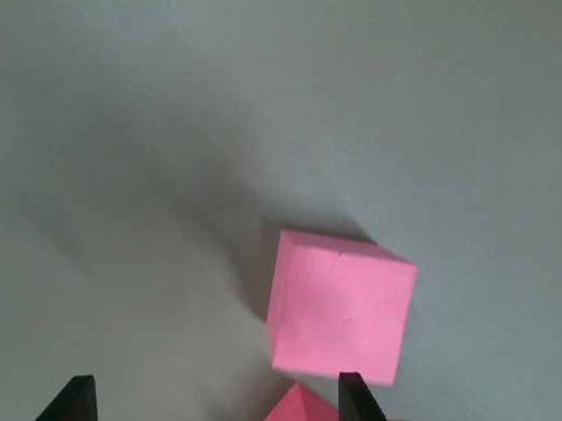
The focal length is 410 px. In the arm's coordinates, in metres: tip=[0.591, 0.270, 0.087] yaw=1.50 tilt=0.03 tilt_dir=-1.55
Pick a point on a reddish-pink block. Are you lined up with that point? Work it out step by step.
Reddish-pink block: at (342, 292)
Spot straight below the gripper: (230, 312)
Gap right in the image ~ 0.055 m
Gap up in the image ~ 0.028 m
Image right, in the arm's axes = (cos(yaw), sin(yaw)) = (cos(1.50), sin(1.50)) = (0.071, 0.997)
Image up, in the arm's axes = (-sin(yaw), cos(yaw)) = (-0.997, 0.071)
Move = gap right * image right + gap up * image up = 0.055 * (0.071, 0.997) + 0.028 * (-0.997, 0.071) = (-0.024, 0.057) m
Goal = tip + move = (0.591, 0.270) + (-0.024, 0.057) = (0.567, 0.327) m
Length of the move = sqrt((-0.024)**2 + 0.057**2) = 0.062 m
Lined up (within 0.02 m)? 0.062 >= 0.02, so no
